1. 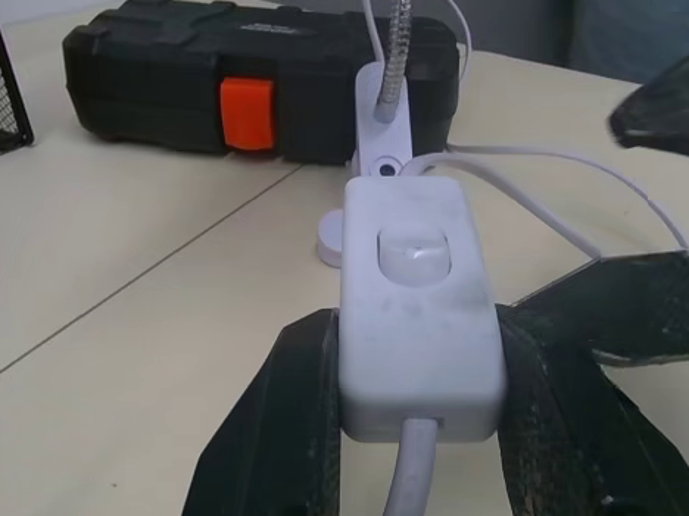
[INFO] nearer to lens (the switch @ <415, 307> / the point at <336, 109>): switch @ <415, 307>
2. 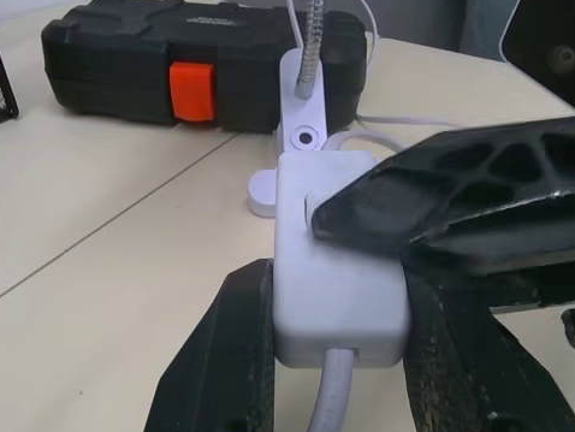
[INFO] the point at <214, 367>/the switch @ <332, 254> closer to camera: point at <214, 367>
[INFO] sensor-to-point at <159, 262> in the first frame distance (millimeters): 281
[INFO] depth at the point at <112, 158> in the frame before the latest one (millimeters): 368
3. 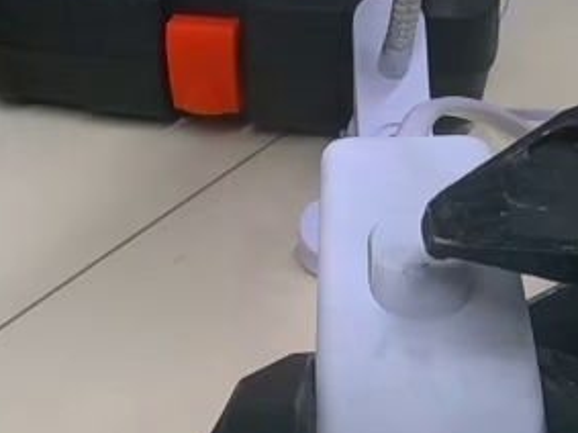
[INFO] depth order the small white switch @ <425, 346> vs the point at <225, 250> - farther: point at <225, 250>
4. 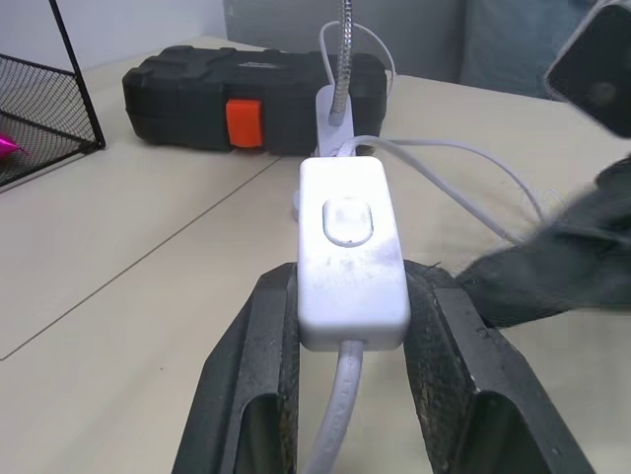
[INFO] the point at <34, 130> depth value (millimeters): 398
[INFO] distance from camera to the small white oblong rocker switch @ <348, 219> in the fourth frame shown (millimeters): 92
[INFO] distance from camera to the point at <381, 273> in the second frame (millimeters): 84
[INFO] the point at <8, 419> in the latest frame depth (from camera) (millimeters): 168
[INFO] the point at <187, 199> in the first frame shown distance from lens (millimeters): 331
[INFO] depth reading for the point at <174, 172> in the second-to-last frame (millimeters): 346
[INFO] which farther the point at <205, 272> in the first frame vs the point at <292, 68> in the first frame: point at <292, 68> in the first frame
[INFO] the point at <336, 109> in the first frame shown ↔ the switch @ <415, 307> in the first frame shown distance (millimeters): 271
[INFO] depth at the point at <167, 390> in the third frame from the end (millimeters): 62
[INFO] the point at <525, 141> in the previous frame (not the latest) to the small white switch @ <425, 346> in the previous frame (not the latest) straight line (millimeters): 26
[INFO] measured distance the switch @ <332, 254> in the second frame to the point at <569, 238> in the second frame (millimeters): 40
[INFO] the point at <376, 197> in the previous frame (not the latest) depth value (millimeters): 98
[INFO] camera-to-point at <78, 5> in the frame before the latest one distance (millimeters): 360
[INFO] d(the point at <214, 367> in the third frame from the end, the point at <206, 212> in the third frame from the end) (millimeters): 226
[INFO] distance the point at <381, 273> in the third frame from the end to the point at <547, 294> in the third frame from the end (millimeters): 53
